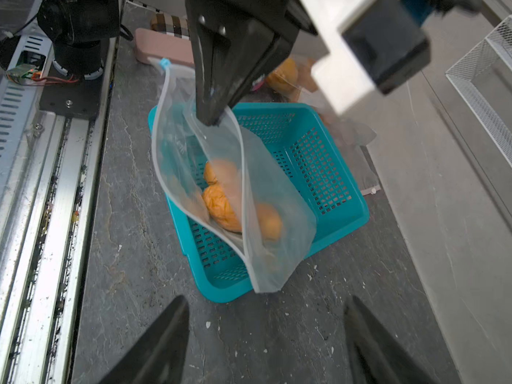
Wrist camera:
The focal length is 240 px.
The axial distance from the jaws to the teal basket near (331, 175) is 386 mm.
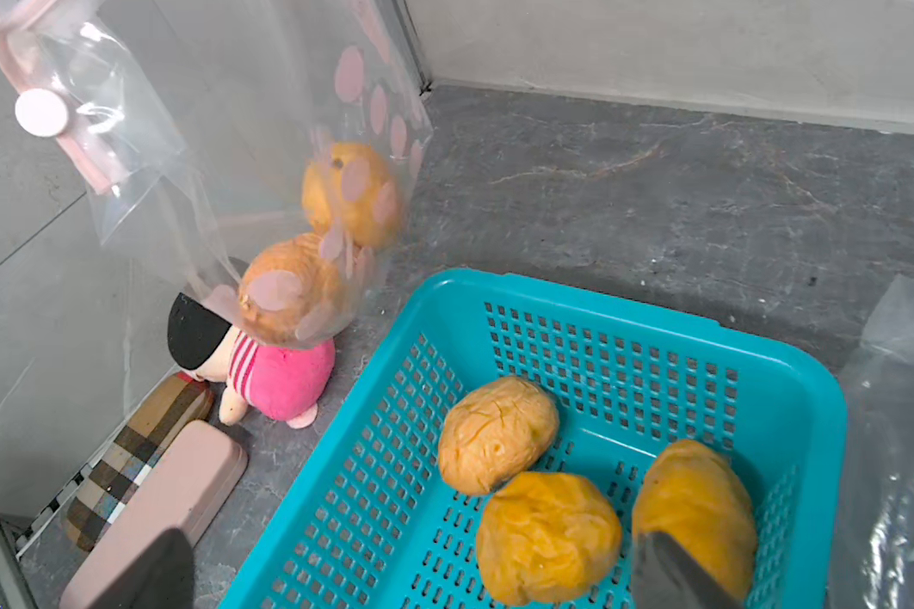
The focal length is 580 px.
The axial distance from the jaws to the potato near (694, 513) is 148 mm.
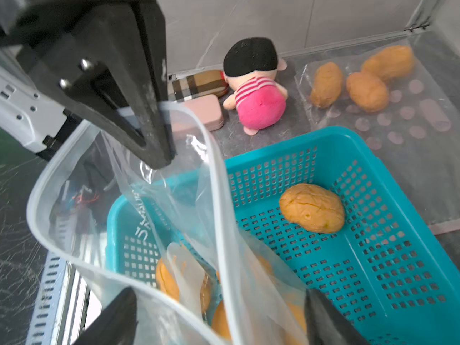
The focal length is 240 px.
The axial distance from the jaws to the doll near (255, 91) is 386 mm.
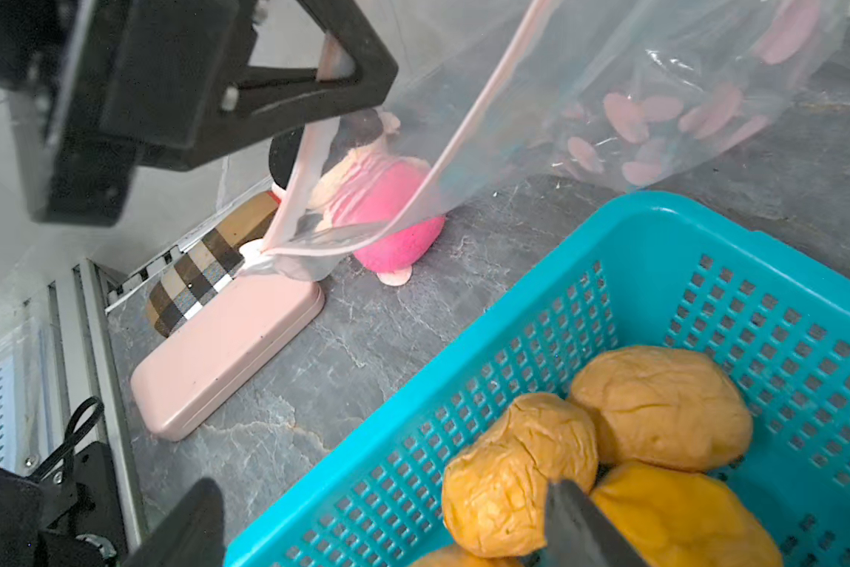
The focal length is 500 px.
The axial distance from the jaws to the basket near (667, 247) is 173 mm.
